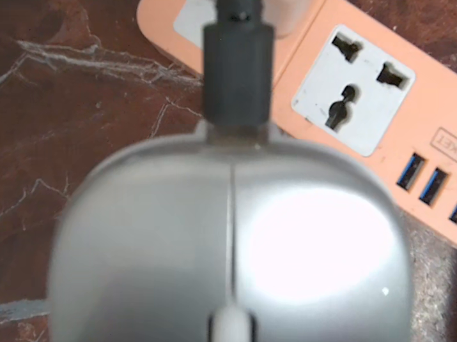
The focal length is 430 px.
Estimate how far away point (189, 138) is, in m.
0.061
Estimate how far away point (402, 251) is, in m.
0.062
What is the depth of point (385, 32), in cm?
15.4
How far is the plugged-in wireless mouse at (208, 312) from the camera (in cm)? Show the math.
Physical span ≈ 5.2 cm
Opposite edges: (51, 311), (409, 314)
Span in pixels = √((409 - 51)² + (314 - 311)²) = 358 px
Depth = focal length · physical span / span in pixels = 430 · 5.2 / 358 = 6.2 cm
